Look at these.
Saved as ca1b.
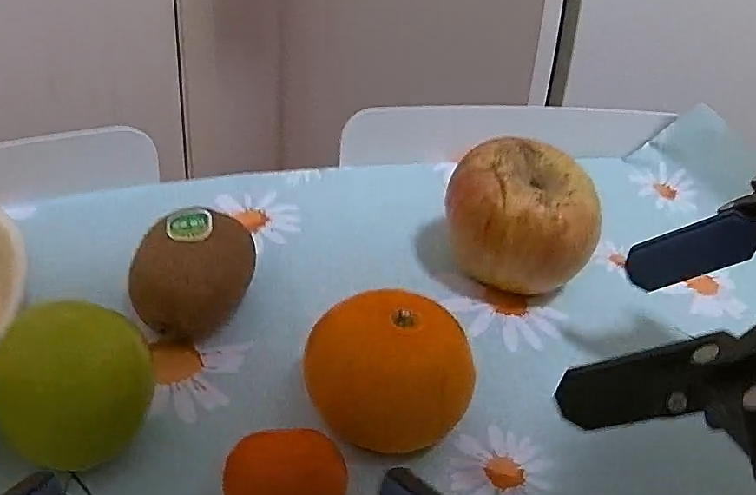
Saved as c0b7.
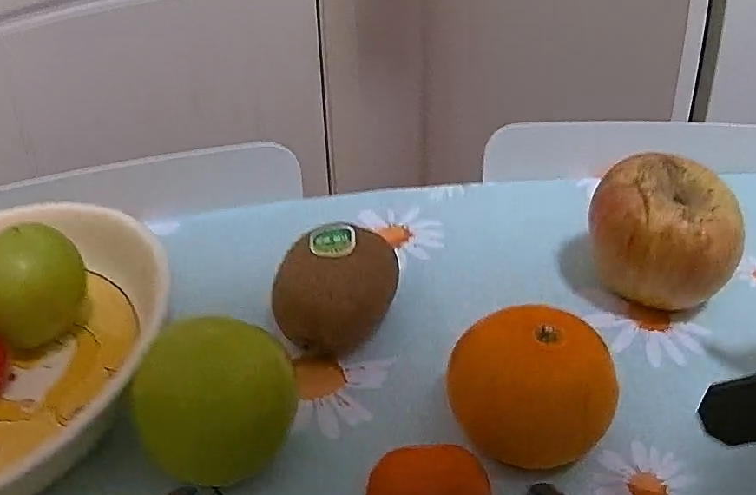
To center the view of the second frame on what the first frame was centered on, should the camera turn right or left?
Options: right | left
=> right
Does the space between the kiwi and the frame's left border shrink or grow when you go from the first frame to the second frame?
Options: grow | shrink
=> grow
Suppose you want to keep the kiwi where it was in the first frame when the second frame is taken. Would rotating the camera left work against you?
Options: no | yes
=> yes
